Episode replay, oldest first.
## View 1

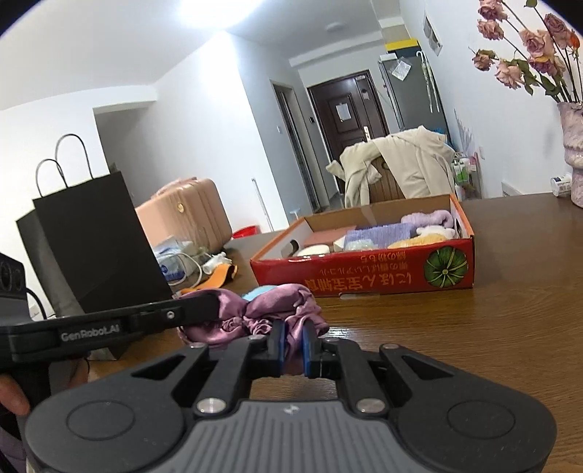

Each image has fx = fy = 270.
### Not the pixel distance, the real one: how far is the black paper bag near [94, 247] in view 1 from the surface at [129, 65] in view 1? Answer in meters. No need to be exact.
3.2 m

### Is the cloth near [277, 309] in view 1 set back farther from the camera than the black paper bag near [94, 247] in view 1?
No

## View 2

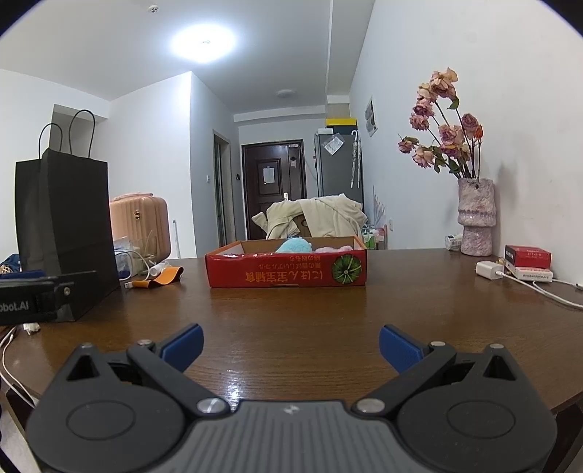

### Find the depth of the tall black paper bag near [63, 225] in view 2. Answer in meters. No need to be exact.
0.4 m

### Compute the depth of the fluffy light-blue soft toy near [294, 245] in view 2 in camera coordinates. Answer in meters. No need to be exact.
0.6 m

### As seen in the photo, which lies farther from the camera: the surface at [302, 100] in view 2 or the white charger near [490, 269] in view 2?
The surface at [302, 100] in view 2

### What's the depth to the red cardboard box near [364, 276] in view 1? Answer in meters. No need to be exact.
0.4 m

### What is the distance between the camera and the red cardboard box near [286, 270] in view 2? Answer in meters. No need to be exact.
0.5 m

